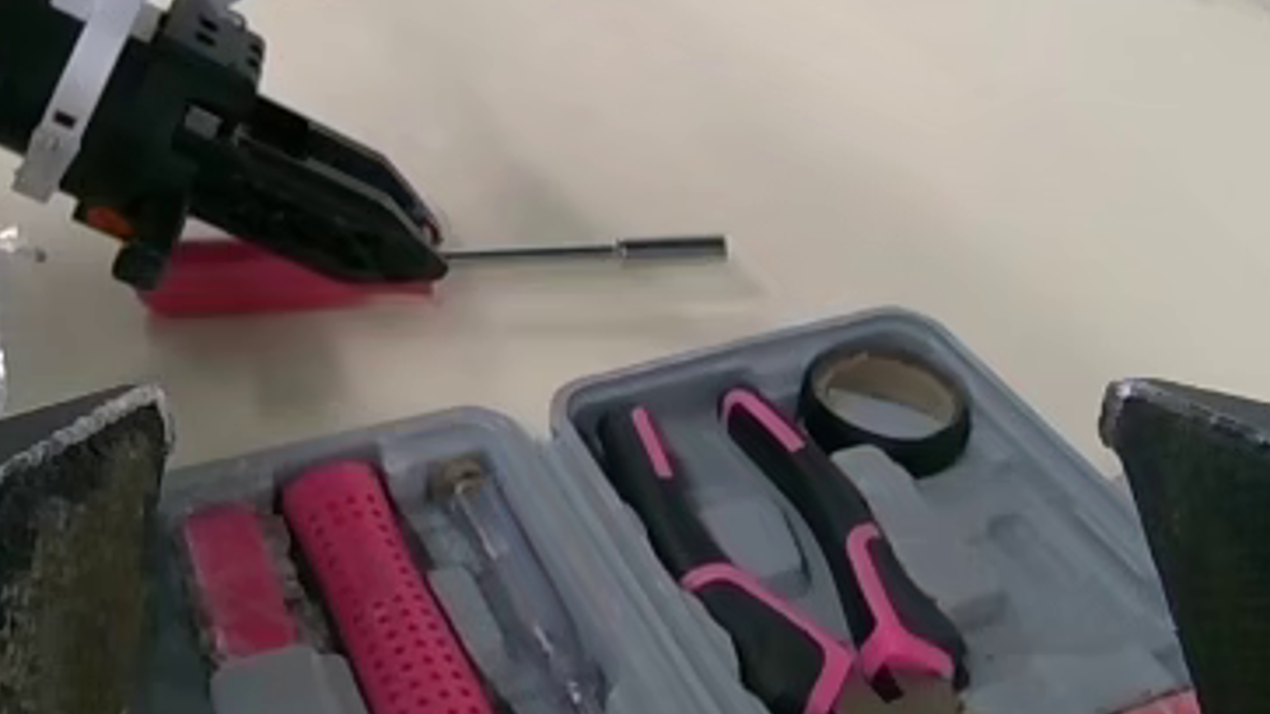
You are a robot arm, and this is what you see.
The true width of the black tape roll is 43 mm.
From where the picture was taken, the black tape roll is about 368 mm away.
